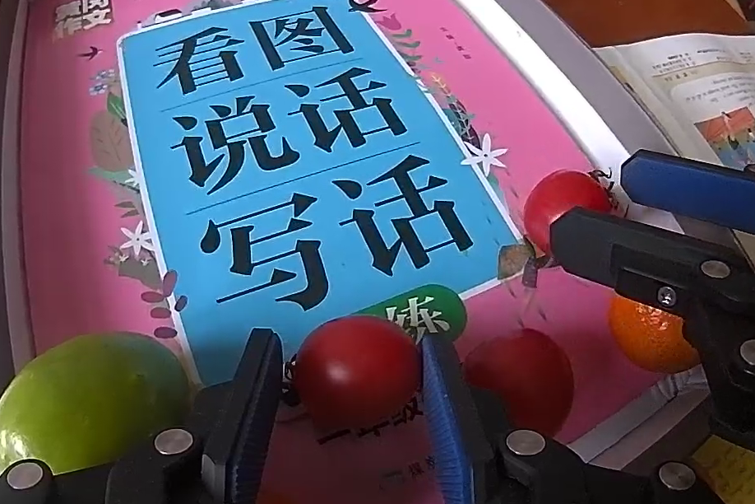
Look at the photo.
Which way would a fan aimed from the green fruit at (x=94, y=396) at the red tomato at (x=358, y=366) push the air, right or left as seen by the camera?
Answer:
right
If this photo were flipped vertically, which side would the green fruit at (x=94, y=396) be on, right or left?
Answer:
left
